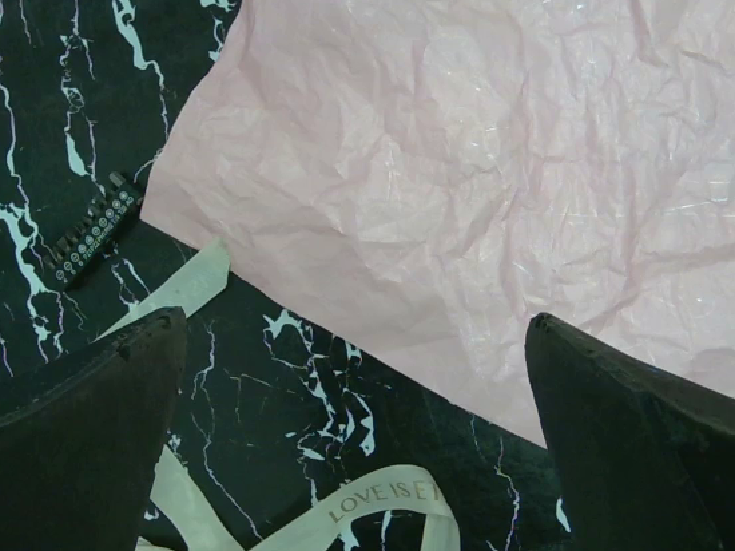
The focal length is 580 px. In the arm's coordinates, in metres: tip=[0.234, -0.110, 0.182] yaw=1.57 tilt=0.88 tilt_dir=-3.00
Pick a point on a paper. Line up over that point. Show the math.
Paper: pixel (461, 155)
Going straight down, the gripper lands at: (408, 284)
Error right in the picture ≈ 0.028 m
Error up in the picture ≈ 0.067 m
Picture right, in the arm's axes = (cos(yaw), sin(yaw)) = (cos(1.57), sin(1.57)) = (0.001, 1.000)
Picture up, in the arm's axes = (-sin(yaw), cos(yaw)) = (-1.000, 0.001)
Move = error right × picture right + error up × picture up = 0.028 × (0.001, 1.000) + 0.067 × (-1.000, 0.001) = (-0.067, 0.028) m
Target = tip + move = (0.234, -0.110) + (-0.067, 0.028) = (0.167, -0.082) m
Length of the move = √((-0.067)² + 0.028²) = 0.073 m
Lined up to begin with (within 0.02 m)? 0.073 ≥ 0.02, so no
